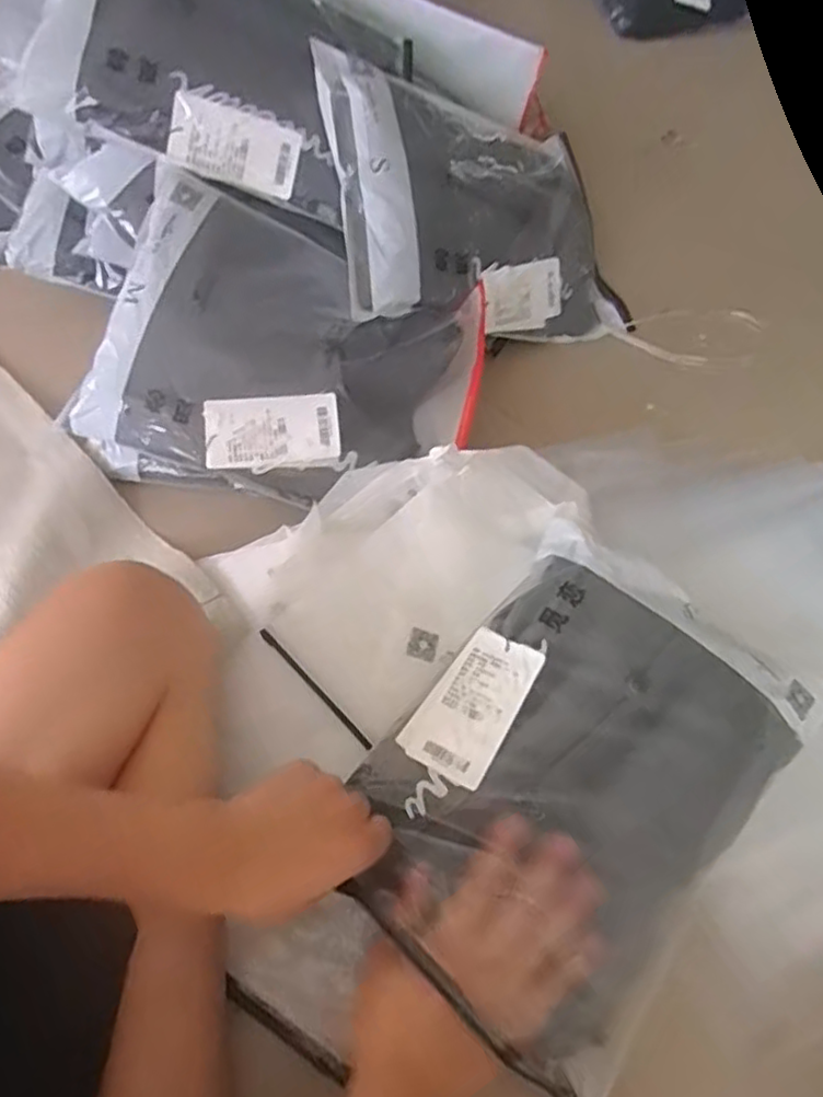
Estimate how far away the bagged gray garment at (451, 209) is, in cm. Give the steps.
Edges: (311, 41), (626, 330)
True size: about 47.9 cm
Apparent size = sqrt((626 - 311)^2 + (330 - 41)^2) = 427 px
Focal length: about 730 px
Depth = focal length * true size / apparent size = 730 * 47.9 / 427 = 81.9 cm
